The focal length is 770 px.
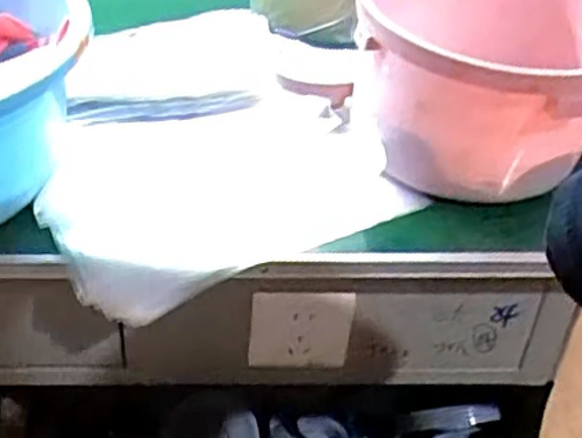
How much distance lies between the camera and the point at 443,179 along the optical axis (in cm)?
64.5

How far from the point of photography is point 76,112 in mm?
715

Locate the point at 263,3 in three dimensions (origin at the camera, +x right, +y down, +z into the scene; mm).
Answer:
(-35, -245, 920)

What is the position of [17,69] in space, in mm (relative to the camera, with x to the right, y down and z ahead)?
(-254, -139, 707)

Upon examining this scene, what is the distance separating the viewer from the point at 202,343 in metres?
0.661

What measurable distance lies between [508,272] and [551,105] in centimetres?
12.4

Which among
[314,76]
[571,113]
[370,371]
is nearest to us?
[571,113]

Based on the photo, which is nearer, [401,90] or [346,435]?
[401,90]

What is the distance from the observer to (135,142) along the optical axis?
30.39 inches

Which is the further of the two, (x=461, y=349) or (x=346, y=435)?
(x=346, y=435)

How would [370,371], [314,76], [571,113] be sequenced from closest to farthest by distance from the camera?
1. [571,113]
2. [370,371]
3. [314,76]

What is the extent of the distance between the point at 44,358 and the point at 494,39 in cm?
47.9

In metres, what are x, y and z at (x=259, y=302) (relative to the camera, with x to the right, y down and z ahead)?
(-0.027, 0.070, 0.643)

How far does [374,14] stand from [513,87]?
11.2 cm

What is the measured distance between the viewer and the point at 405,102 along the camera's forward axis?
622mm

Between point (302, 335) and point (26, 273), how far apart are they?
23.7 centimetres

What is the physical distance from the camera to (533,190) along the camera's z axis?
0.667 metres

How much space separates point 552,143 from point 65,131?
1.376ft

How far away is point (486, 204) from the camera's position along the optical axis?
0.660m

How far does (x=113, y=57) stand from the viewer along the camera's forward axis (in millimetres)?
784

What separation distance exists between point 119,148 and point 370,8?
292mm

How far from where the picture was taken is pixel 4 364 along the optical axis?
661mm

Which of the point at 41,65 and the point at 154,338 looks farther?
the point at 41,65
